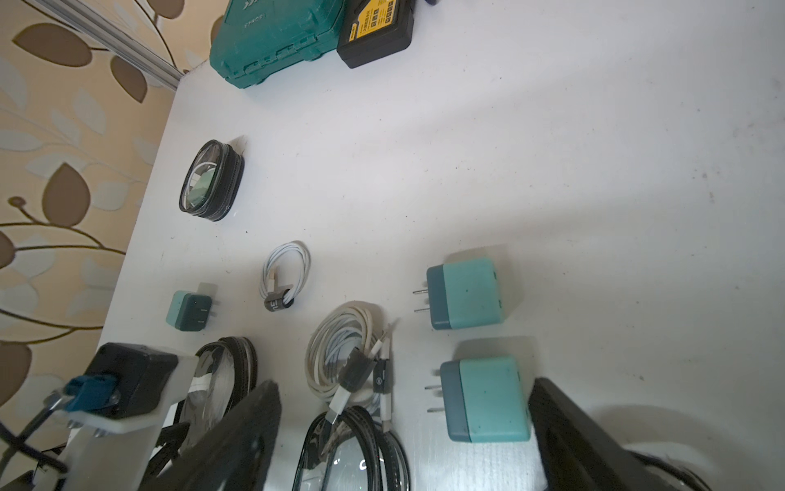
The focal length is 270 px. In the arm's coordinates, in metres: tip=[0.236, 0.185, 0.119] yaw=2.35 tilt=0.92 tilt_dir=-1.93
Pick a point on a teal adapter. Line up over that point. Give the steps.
Teal adapter: pixel (483, 399)
Where the gripper would land: (468, 376)
Error right in the picture ≈ 0.008 m
Error up in the picture ≈ -0.011 m
Picture right, in the arm's axes = (cos(yaw), sin(yaw)) = (cos(2.35), sin(2.35)) = (-0.703, 0.711)
Picture up, in the arm's axes = (-sin(yaw), cos(yaw)) = (-0.711, -0.703)
Move = error right × picture right + error up × picture up = 0.008 × (-0.703, 0.711) + (-0.011) × (-0.711, -0.703) = (0.002, 0.013) m
Goal = tip + move = (0.236, 0.185) + (0.002, 0.013) = (0.238, 0.198) m
Length of the move = √(0.002² + 0.013²) = 0.013 m
Lined up to begin with (within 0.02 m)? 0.013 < 0.02, so yes
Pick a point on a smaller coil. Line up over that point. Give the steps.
Smaller coil: pixel (285, 273)
Where the gripper would land: (468, 376)
Error right in the picture ≈ -0.206 m
Error up in the picture ≈ 0.086 m
Picture right, in the arm's axes = (cos(yaw), sin(yaw)) = (cos(2.35), sin(2.35)) = (-0.703, 0.711)
Picture up, in the arm's axes = (-sin(yaw), cos(yaw)) = (-0.711, -0.703)
Move = error right × picture right + error up × picture up = -0.206 × (-0.703, 0.711) + 0.086 × (-0.711, -0.703) = (0.084, -0.207) m
Goal = tip + move = (0.236, 0.185) + (0.084, -0.207) = (0.320, -0.022) m
Length of the move = √(0.084² + (-0.207)²) = 0.223 m
Lined up to begin with (within 0.02 m)? 0.223 ≥ 0.02, so no
